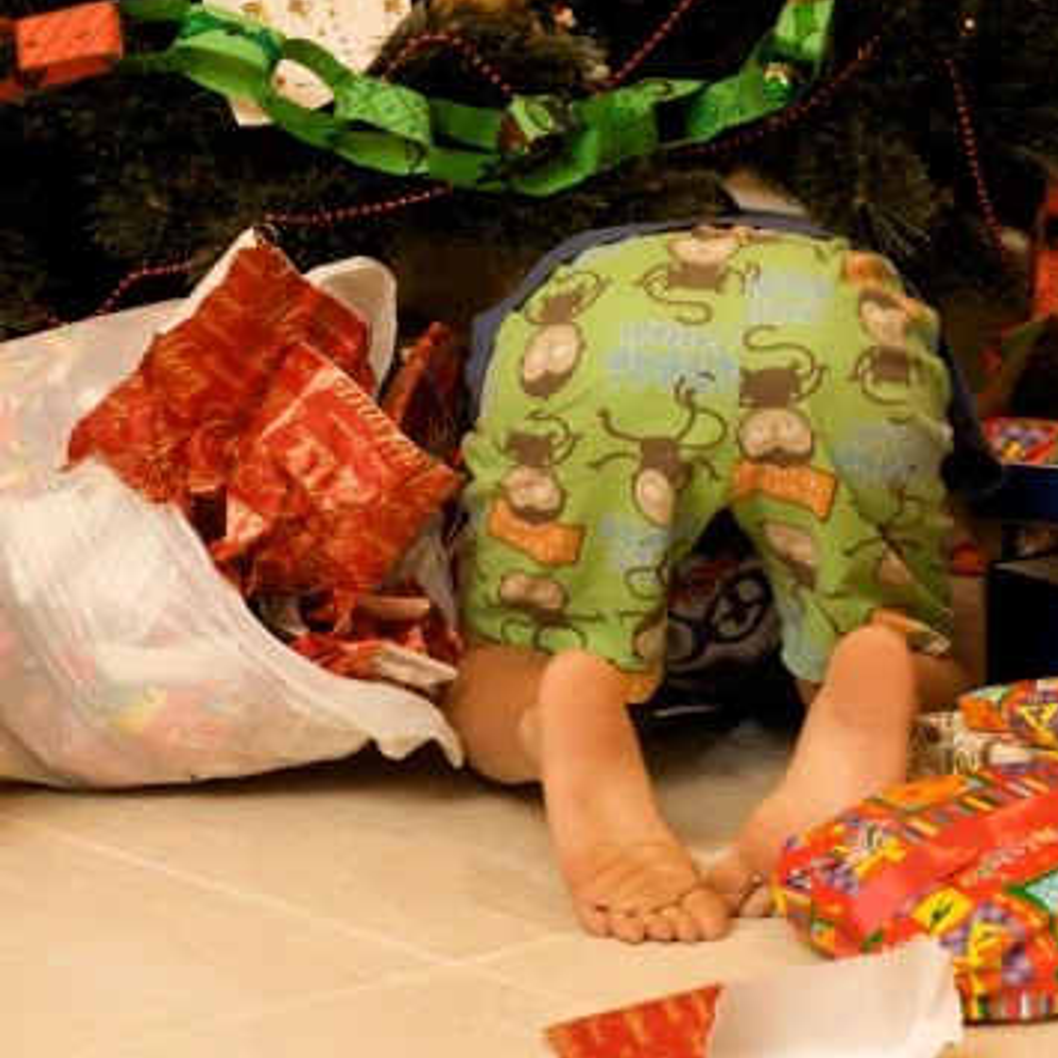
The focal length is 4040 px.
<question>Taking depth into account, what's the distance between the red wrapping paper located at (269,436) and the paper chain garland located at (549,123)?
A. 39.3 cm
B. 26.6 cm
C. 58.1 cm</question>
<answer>B</answer>
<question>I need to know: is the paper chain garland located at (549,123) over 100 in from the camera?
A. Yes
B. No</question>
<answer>B</answer>
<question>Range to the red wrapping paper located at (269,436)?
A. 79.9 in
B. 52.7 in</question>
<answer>A</answer>
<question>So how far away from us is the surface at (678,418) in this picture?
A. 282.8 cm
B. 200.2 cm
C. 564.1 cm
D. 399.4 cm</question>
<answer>B</answer>
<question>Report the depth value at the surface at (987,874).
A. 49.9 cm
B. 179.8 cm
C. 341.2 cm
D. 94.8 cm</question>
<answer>B</answer>
